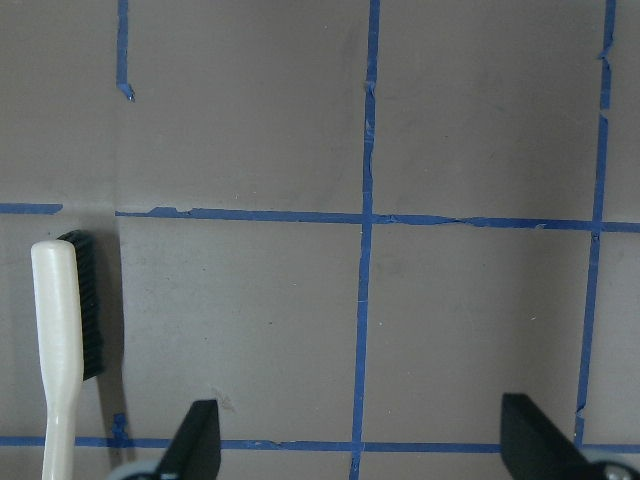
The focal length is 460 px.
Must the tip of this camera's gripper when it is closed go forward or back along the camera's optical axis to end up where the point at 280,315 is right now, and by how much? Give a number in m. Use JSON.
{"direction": "forward", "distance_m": 0.307}

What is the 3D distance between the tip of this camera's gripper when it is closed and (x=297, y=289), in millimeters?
307

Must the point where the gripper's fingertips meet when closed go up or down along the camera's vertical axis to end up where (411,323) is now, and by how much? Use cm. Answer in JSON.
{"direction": "down", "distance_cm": 2.6}

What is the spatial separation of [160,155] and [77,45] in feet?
0.41

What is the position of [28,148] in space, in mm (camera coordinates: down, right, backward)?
(-89, -280, -442)

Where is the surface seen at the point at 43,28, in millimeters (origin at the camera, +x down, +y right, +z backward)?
(-199, -259, -430)

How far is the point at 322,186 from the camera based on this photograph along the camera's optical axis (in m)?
0.46

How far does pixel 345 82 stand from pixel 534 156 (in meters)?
0.20

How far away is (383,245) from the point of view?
46.3 centimetres

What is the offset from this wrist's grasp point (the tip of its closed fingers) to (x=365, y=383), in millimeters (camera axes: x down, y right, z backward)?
(88, 33, -317)

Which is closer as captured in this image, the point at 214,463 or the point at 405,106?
the point at 214,463

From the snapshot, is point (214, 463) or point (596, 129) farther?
point (596, 129)

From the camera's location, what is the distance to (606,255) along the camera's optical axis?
0.47 m

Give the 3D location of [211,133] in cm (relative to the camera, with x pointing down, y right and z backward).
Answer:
(-10.4, -10.6, -44.6)

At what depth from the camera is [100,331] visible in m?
0.46

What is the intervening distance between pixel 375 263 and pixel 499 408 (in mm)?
203

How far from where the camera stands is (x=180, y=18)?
43.3 centimetres

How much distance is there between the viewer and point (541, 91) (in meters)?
0.45

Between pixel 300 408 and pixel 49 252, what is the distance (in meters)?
0.28

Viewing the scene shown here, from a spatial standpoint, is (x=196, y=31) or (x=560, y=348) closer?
(x=196, y=31)

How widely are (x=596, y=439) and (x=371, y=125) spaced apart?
16.08 inches

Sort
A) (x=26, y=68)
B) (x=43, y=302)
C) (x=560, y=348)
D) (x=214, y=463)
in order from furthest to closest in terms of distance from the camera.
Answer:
1. (x=560, y=348)
2. (x=26, y=68)
3. (x=43, y=302)
4. (x=214, y=463)

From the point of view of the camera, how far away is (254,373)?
18.60 inches

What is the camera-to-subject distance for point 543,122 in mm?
455

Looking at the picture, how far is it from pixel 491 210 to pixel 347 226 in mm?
145

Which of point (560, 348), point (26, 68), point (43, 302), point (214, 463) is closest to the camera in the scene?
point (214, 463)

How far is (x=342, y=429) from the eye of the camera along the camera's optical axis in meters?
0.48
